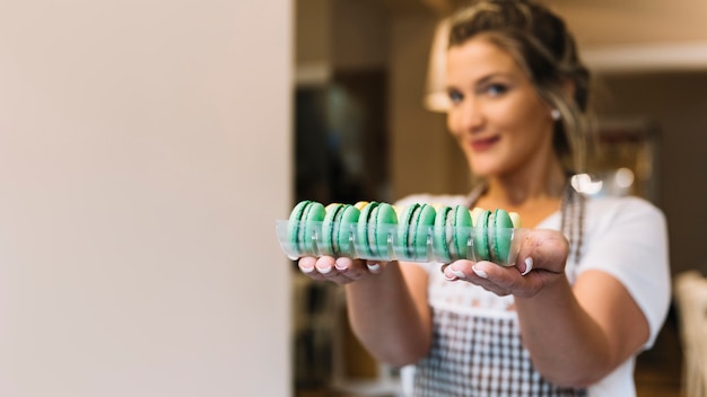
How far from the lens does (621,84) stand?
6750mm

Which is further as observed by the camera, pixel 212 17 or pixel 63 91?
pixel 212 17

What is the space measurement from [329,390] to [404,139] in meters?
1.75

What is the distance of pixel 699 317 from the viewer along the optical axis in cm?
323

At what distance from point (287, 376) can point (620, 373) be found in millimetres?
496

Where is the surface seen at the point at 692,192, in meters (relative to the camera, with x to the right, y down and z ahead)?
(3.07, -0.06, 6.69)

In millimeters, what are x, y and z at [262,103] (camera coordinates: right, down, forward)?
(-132, -138, 1072)

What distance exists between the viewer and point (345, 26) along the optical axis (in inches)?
177

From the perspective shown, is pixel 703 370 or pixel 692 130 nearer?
pixel 703 370

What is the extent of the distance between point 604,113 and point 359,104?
281 cm

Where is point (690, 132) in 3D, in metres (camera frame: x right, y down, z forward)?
(3.06, -0.60, 6.72)

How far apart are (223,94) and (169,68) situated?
0.37 feet

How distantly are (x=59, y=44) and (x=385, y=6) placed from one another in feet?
13.6

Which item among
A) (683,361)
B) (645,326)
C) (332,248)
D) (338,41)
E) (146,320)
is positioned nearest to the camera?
(332,248)

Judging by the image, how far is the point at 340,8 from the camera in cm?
442

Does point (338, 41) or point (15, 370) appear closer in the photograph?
point (15, 370)

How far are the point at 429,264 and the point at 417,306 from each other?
0.10m

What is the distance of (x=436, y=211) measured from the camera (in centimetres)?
62

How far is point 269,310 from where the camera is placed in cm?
111

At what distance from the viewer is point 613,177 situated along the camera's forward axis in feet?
22.2

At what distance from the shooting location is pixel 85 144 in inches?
29.3

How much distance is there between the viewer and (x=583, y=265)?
1.05 metres

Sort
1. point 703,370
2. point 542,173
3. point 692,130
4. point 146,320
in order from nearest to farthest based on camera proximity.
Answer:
1. point 146,320
2. point 542,173
3. point 703,370
4. point 692,130
